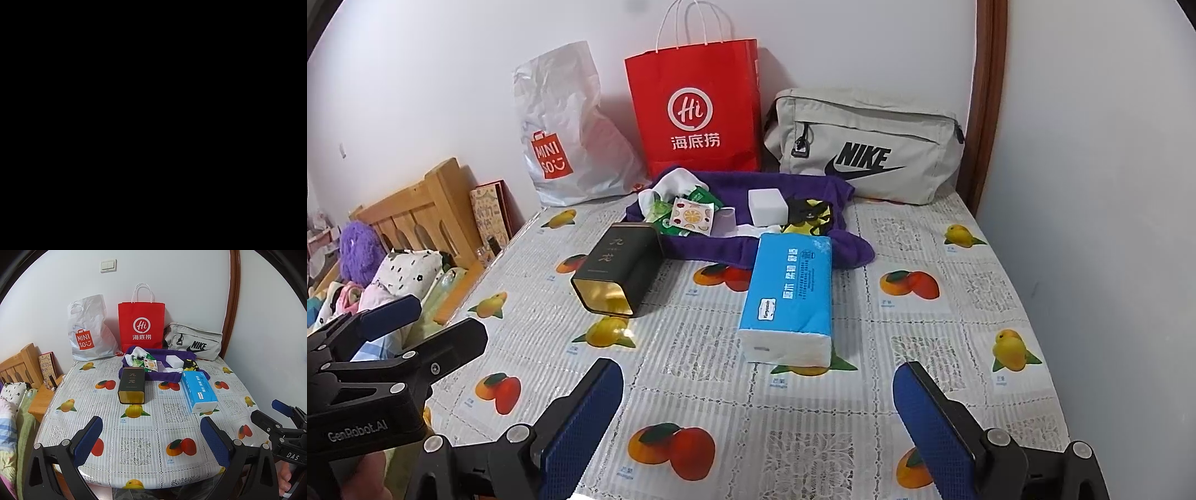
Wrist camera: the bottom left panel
In this image, is the grey Nike pouch at pixel x=194, y=340 over 13 in away from the camera?
yes
In this image, is the dark tin at pixel x=131, y=385 over 20 in away from the camera?
no
In this image, is the white Miniso bag at pixel x=88, y=331 over 11 in away from the camera?
yes
In this image, is pixel x=193, y=330 over 39 in away from the camera?
no
In this image, is the blue tissue pack at pixel x=199, y=390 over 20 in away from the camera?
no
